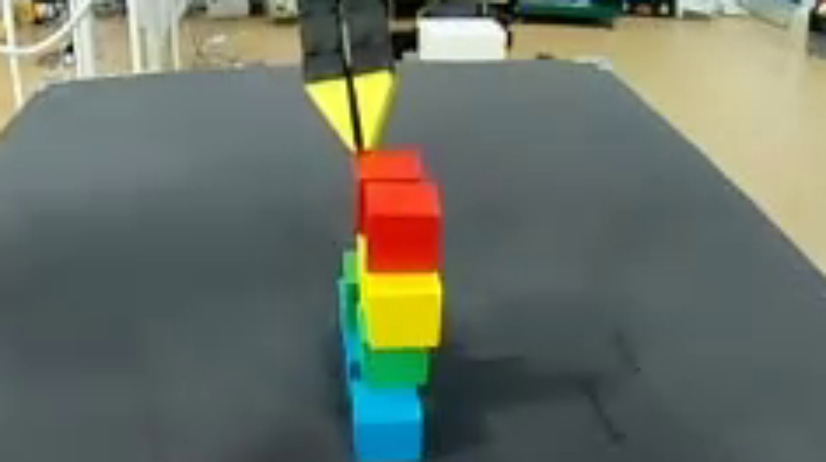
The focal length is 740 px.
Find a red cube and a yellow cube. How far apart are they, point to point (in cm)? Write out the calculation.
Red cube: pixel (400, 204), depth ~ 30.7 cm
Yellow cube: pixel (400, 306), depth ~ 30.8 cm
Offset in the image plane ~ 4.2 cm
Depth offset = 30.8 - 30.7 = 0.1 cm
Total distance = sqrt(offset in the image plane**2 + depth offset**2) = sqrt(4.2**2 + 0.1**2) = 4.2 cm
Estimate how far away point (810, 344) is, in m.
0.428
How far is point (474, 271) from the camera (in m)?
0.480
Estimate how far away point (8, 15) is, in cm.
201.6
